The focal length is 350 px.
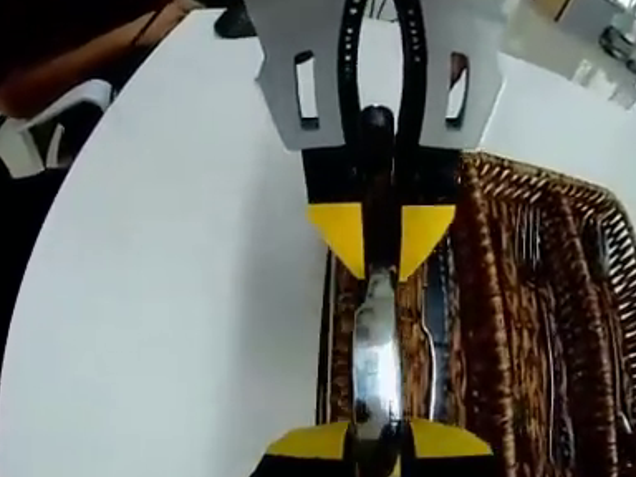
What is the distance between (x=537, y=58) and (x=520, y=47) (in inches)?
7.00

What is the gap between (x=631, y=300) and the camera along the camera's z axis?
0.670 feet

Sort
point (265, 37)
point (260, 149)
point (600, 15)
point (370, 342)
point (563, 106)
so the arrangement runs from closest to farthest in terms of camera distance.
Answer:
point (265, 37) < point (370, 342) < point (260, 149) < point (563, 106) < point (600, 15)

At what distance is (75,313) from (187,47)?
1.121 feet

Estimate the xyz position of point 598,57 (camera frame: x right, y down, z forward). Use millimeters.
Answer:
(3279, -2369, 2835)

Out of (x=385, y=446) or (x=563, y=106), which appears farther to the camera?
(x=563, y=106)

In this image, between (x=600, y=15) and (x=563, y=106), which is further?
(x=600, y=15)

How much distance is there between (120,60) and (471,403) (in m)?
0.693

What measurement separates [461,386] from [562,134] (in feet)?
1.195

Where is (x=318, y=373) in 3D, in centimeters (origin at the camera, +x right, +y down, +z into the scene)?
(-0.1, 7.9, 19.5)

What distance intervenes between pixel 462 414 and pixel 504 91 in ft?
1.313

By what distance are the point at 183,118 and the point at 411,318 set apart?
0.267 metres

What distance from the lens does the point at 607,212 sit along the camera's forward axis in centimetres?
24.1

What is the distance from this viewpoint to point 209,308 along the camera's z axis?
8.32 inches

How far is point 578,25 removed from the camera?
9.566 ft

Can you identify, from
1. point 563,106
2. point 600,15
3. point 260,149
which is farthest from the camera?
point 600,15

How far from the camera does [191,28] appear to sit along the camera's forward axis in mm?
410

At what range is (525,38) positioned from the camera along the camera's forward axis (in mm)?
2464

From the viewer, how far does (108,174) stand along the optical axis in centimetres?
26.3

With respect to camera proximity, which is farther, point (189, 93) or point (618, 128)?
point (618, 128)

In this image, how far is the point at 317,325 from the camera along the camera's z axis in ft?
0.693

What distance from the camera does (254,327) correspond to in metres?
0.208

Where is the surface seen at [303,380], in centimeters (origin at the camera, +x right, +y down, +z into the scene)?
(-1.0, 8.2, 19.3)
